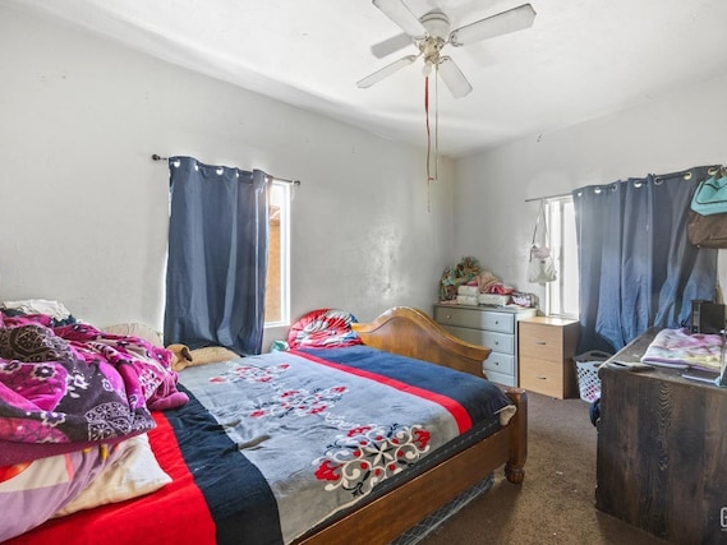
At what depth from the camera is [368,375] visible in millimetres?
2030

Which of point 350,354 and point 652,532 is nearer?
point 652,532

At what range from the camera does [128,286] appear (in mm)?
2301

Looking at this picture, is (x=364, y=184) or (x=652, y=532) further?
(x=364, y=184)

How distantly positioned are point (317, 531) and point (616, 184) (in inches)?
137

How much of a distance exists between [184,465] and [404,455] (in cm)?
75

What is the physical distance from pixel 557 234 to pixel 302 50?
296cm

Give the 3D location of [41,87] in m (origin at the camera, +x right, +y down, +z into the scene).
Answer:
(-1.81, -1.04, 1.99)

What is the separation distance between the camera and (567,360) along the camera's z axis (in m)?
3.22

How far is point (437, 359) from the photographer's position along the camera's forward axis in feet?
8.02

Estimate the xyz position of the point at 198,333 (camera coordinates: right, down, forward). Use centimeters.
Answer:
(-116, 43, 250)

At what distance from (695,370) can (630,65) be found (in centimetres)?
207

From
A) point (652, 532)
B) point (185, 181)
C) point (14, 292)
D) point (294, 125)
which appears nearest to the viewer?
point (652, 532)

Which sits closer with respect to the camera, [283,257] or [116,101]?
[116,101]

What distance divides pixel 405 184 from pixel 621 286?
2275 mm

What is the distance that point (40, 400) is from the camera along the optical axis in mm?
909

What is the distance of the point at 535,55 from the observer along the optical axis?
2331 millimetres

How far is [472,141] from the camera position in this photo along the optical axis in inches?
155

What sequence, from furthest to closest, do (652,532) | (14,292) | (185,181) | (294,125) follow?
(294,125), (185,181), (14,292), (652,532)

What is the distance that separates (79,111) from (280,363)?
193cm

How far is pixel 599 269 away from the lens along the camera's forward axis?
3269 mm

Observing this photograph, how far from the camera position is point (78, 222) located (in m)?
2.11

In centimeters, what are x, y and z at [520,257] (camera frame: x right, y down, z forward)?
(171, -17, 389)
